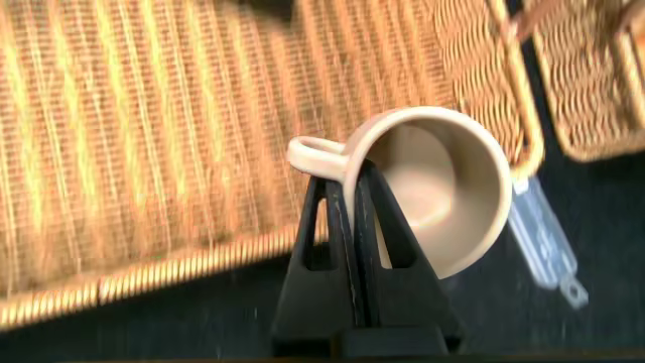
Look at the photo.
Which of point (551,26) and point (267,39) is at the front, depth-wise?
point (267,39)

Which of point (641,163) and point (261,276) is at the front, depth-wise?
point (261,276)

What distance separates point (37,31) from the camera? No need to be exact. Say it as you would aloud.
twenty-one centimetres

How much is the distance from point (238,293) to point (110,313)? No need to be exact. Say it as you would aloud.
eight centimetres

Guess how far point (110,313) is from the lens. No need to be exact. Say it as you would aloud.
twenty-one centimetres

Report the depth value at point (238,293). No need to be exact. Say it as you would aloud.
twenty-two centimetres

